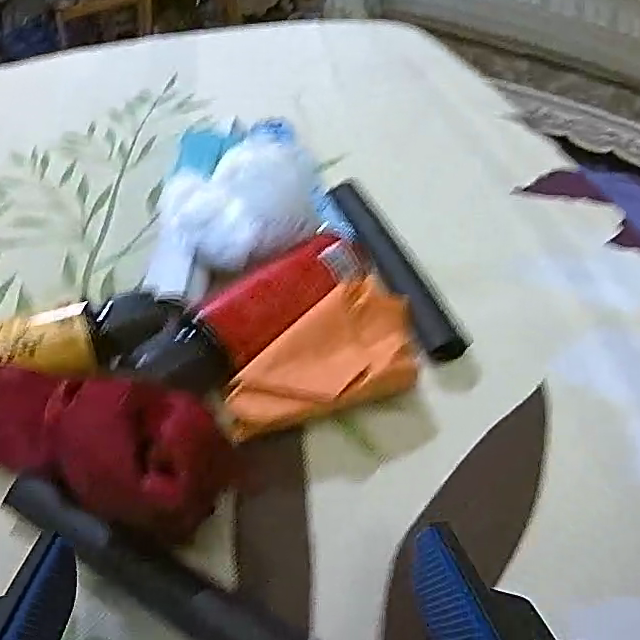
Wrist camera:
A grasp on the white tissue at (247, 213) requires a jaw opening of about 2 inches.
